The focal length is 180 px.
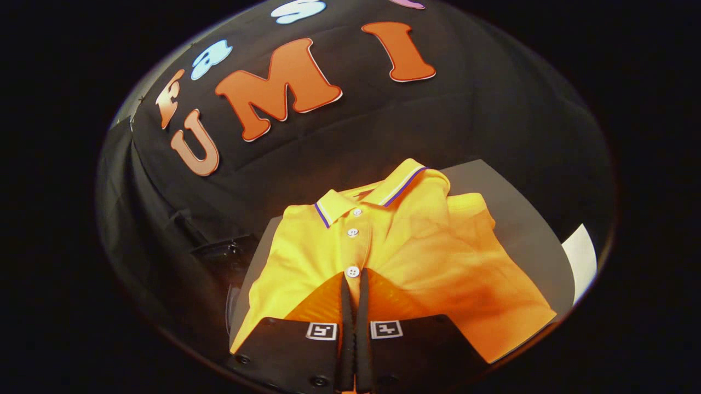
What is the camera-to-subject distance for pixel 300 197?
696 mm

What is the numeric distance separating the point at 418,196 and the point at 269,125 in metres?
0.523

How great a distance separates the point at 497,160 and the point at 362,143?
1.873 feet

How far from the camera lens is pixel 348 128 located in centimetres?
49.8

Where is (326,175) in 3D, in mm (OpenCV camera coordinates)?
(-103, -117, 620)

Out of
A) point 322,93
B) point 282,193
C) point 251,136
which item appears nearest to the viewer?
point 322,93

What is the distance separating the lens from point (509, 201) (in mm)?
159

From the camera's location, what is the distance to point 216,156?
1.762ft

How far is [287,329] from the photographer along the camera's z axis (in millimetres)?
59

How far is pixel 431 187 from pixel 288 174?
544mm

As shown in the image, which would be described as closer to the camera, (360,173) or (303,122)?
(303,122)

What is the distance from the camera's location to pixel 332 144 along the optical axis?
0.535 m

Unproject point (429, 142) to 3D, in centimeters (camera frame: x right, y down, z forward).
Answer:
(24.4, -23.4, 52.7)

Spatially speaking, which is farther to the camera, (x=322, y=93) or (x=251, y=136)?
(x=251, y=136)

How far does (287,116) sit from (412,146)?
0.409 metres

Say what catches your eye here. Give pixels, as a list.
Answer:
- white sheet (580, 256)
- yellow polo shirt (416, 256)
- grey tabletop (520, 219)

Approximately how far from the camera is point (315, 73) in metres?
0.364

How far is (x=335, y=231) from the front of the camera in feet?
0.683
